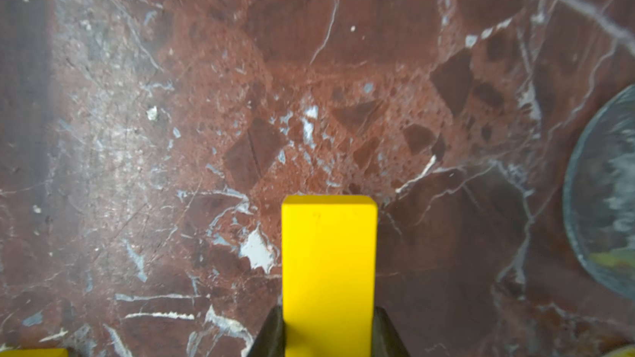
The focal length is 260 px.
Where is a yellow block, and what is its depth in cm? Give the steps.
Pixel: (330, 224)
Edges: (282, 296), (373, 296)
Span in the image = 373 - 282 = 91 px
Actual span ~ 2.9 cm
Depth = focal length * actual span / span in the image = 260 * 2.9 / 91 = 8.3 cm
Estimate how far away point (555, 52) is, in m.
0.140
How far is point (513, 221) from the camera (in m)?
0.147
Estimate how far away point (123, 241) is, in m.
0.122
